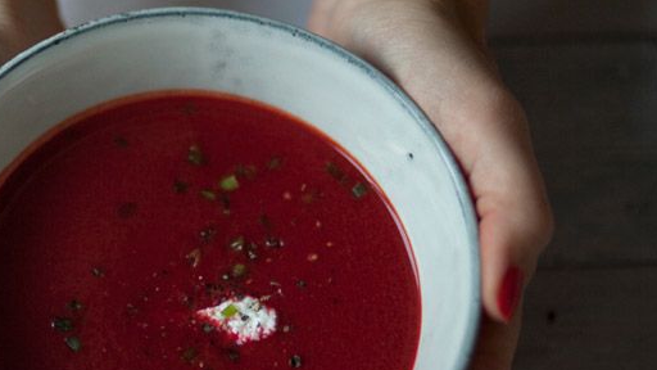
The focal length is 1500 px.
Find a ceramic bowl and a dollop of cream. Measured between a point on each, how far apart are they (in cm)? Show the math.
Ceramic bowl: at (226, 71), depth: about 46.0 cm
Dollop of cream: at (241, 319), depth: about 43.6 cm
Offset across the image: about 7.5 cm
Depth offset = 46.0 - 43.6 = 2.4 cm
Total distance = sqrt(offset across the image^2 + depth offset^2) = sqrt(7.5^2 + 2.4^2) = 7.9 cm
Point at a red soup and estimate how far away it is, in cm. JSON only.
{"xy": [187, 307], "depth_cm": 43.9}
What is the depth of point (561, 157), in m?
0.558
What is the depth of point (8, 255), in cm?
44.8
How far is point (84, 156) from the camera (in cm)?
46.2
